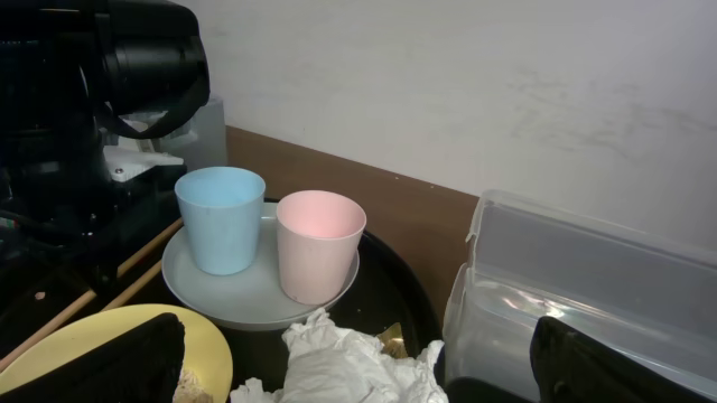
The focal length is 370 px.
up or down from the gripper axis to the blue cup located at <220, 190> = Down.
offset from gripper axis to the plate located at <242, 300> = 0.10 metres left, 0.15 metres down.
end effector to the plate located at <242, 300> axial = 0.19 metres.
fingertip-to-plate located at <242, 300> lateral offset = 0.10 metres left.
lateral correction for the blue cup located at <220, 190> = 0.13 metres left.
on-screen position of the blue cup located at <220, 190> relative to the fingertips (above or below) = Above.
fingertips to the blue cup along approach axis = 0.25 metres.
